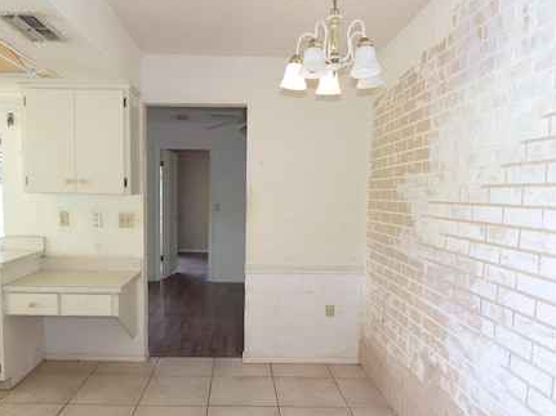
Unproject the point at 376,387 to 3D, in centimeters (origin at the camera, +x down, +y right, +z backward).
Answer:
(131, 71, -293)

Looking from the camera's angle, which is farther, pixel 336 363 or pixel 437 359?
pixel 336 363

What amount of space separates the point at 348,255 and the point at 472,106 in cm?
168

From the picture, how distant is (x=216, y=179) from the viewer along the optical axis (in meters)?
6.17

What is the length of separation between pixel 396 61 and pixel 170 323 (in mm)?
3249

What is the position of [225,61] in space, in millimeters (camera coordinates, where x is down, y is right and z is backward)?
(-1163, -431, -3232)

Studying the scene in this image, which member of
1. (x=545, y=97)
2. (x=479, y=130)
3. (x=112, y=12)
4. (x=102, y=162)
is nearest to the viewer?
(x=545, y=97)

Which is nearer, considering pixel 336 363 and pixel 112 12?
pixel 112 12

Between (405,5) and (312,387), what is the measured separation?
8.42 ft

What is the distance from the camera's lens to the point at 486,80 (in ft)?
6.00

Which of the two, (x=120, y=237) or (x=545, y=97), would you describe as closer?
(x=545, y=97)

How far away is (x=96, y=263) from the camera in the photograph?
3.11 meters

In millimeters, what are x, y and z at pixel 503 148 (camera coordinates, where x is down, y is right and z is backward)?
(-230, 887, -1694)

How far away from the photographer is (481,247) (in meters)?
1.80

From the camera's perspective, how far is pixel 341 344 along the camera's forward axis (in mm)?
3341

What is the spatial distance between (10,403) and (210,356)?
4.92ft

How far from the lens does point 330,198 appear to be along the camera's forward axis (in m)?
3.33

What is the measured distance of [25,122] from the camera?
278 cm

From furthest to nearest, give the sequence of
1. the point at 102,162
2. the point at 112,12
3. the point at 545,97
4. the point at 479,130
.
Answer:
1. the point at 102,162
2. the point at 112,12
3. the point at 479,130
4. the point at 545,97

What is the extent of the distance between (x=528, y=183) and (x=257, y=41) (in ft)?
6.78

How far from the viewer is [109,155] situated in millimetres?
2835

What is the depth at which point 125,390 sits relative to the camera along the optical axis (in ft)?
8.79

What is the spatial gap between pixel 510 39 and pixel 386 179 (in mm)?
1352
